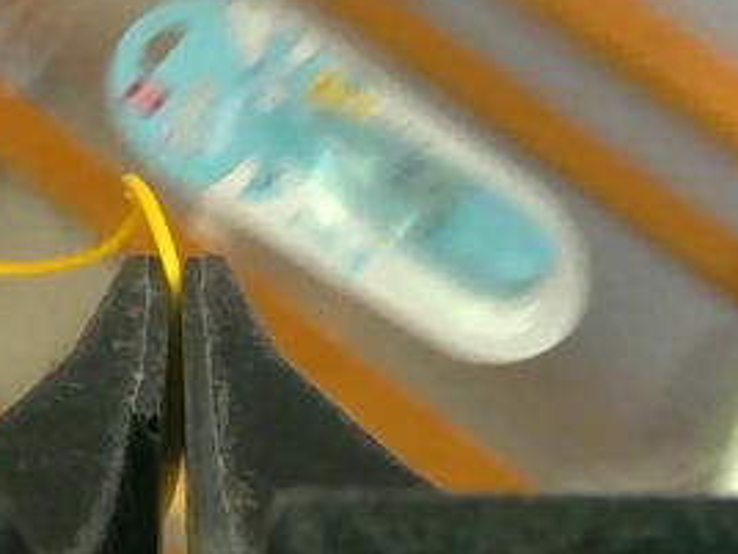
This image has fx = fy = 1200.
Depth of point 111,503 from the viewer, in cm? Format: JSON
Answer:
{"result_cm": 7.5}
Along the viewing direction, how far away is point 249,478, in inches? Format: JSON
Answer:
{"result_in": 3.2}
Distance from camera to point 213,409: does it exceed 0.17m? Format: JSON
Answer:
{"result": false}
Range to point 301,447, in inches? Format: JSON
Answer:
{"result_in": 3.5}
